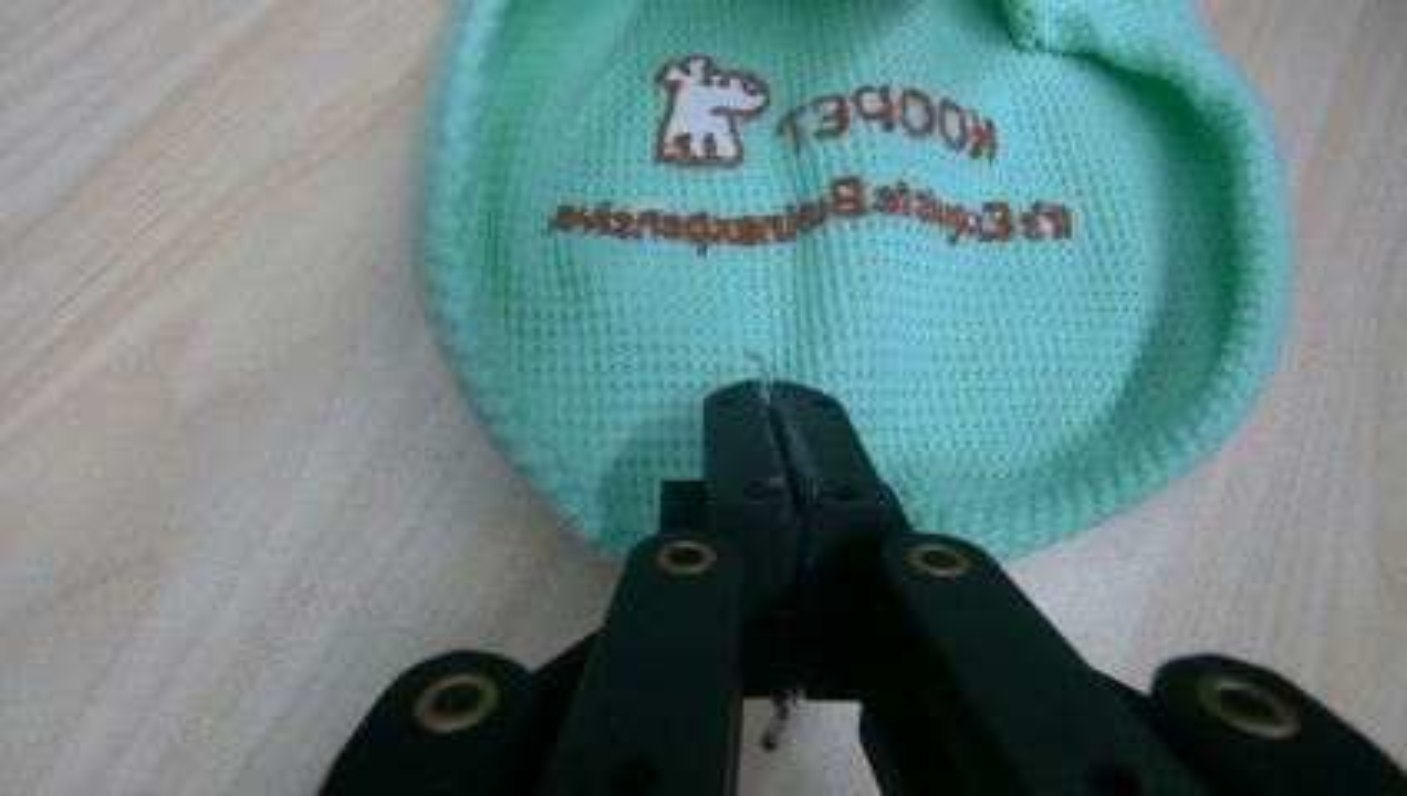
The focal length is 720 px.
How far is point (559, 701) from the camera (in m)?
0.061
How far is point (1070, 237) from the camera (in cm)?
12.2
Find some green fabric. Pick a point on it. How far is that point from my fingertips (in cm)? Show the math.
Where the fingertips would meet: pixel (765, 446), depth ≈ 11.4 cm
Green fabric: pixel (1023, 296), depth ≈ 11.1 cm
Ahead = object depth - fingertip depth = 11.1 - 11.4 = -0.3 cm
Right of the fingertips ≈ 4.0 cm
Down from the fingertips ≈ -2.3 cm
Distance = sqrt(ahead^2 + right^2 + down^2) = sqrt((-0.3)^2 + 4.0^2 + (-2.3)^2) = 4.6 cm
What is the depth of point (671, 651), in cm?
5.8
